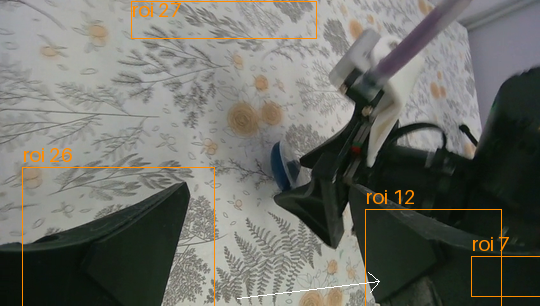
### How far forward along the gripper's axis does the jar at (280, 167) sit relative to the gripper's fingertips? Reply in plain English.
Approximately 11.1 cm.

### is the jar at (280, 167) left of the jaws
No

